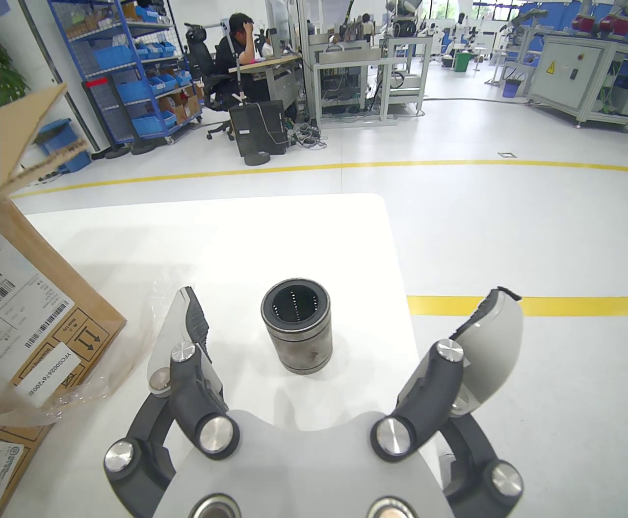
What is the distance between the camera and the dark metal sleeve @ x=296, y=326 in centimetres? Answer in JSON.
Answer: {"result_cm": 16.5}
Guess how far the table @ x=274, y=235 is from the lens. Use centimetres. Answer in JSON.
Answer: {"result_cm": 35.9}
Would the spot at pixel x=474, y=275 be farther from the viewpoint than the spot at pixel x=430, y=90? Answer in JSON.
Answer: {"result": false}
Do you think the spot at pixel x=350, y=28 or the spot at pixel x=539, y=354 is closer to the camera? Answer in JSON.
Answer: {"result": "spot at pixel x=539, y=354"}
How much distance separates the camera from the spot at pixel x=86, y=45 in centimetres? Answer in JSON.
Answer: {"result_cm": 244.0}
how far away is the spot at pixel x=114, y=92 from the camera in this shot
Use centimetres. Answer in JSON.
Answer: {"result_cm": 273.7}
Estimate depth: the spot at pixel x=392, y=349. Use centimetres. Answer in JSON.
Answer: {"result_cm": 21.5}
